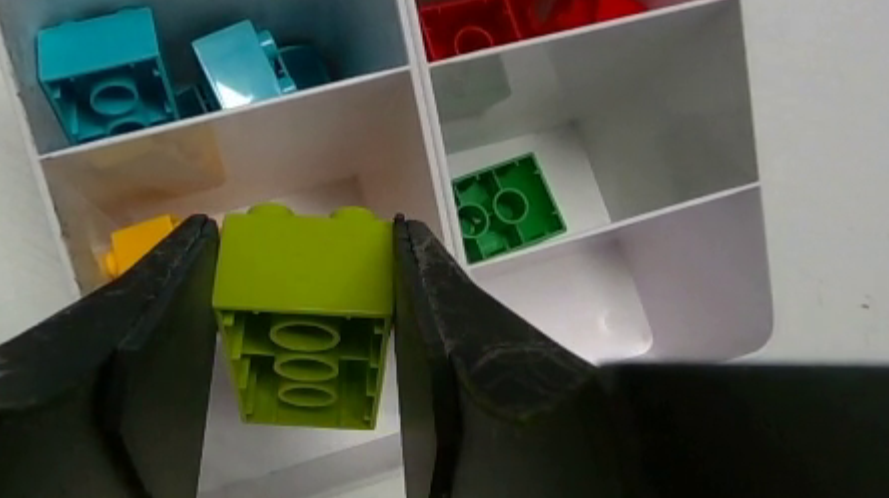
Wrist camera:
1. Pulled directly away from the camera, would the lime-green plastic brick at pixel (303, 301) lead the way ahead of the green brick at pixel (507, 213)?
no
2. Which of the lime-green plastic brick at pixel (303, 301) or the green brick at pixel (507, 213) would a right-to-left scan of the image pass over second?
the lime-green plastic brick
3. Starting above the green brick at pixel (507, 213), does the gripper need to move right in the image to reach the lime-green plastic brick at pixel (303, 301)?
no
